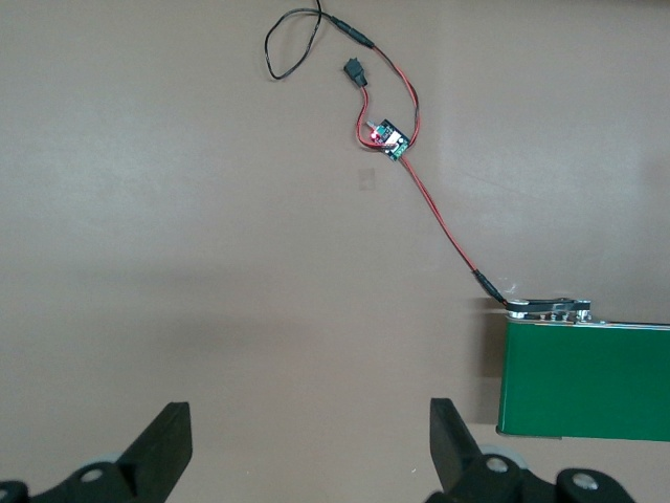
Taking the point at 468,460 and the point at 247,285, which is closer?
the point at 468,460

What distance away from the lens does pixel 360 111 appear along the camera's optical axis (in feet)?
1.825

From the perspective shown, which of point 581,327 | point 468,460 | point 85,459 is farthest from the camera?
point 85,459

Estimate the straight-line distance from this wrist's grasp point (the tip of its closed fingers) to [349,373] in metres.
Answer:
0.445

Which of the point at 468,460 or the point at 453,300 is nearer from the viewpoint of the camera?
the point at 468,460

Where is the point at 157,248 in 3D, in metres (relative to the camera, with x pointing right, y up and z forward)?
(-0.259, 0.010, 0.580)

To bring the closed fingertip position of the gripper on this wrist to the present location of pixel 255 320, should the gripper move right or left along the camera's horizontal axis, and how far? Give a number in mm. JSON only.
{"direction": "left", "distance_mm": 109}

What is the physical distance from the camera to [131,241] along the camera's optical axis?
57.9 cm

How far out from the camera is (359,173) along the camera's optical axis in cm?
56.6

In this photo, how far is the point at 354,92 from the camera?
55.5 centimetres

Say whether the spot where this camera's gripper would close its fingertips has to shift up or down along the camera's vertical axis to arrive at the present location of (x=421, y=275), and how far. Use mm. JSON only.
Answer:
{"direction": "up", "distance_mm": 35}

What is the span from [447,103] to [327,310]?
0.334 m

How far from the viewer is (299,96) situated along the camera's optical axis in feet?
1.826

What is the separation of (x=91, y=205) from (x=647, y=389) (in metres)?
0.790

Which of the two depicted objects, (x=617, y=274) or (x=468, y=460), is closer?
(x=468, y=460)

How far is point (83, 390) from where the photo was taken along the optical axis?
0.601 m

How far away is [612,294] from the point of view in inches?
22.73

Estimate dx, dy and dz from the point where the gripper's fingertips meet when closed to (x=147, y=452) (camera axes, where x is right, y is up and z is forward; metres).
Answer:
(-0.045, 0.006, -0.049)

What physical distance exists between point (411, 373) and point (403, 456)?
130 millimetres

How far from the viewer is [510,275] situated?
0.577 m

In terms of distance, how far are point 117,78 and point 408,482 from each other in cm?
72.1

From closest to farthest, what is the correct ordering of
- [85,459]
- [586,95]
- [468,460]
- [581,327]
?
[468,460] → [581,327] → [586,95] → [85,459]

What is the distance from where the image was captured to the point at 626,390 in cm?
51.7

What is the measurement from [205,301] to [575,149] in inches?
22.17

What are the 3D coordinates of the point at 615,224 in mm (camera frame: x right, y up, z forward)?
(391, 44, 568)

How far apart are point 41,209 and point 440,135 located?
0.575 meters

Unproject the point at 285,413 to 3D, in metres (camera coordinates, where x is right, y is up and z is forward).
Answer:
(-0.079, -0.234, 0.602)
